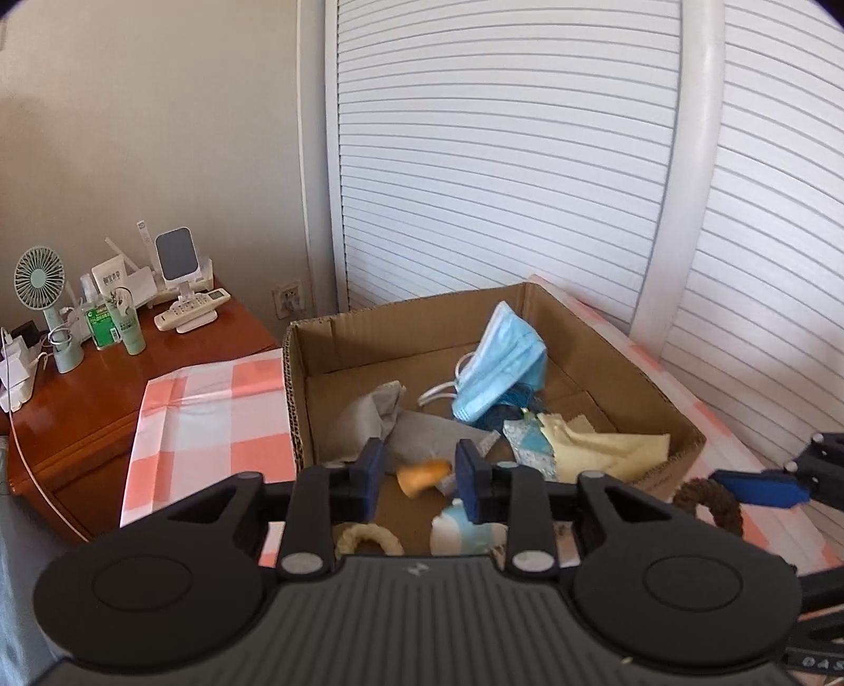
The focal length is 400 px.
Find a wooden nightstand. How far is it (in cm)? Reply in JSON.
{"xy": [86, 451], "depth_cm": 36.0}
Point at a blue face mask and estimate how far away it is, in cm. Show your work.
Location: (511, 353)
Edge pixels: (457, 419), (533, 330)
Apparent size = sqrt((533 - 457)^2 + (419 - 330)^2) = 117 px
Real size: about 8.9 cm
Distance = focal length * real size / apparent size = 400 * 8.9 / 117 = 30.4 cm
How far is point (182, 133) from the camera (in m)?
0.609
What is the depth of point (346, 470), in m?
0.107
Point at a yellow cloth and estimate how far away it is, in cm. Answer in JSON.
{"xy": [625, 456], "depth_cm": 22.7}
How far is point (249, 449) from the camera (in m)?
0.309
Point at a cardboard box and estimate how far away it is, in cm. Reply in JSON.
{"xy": [338, 358], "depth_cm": 37.0}
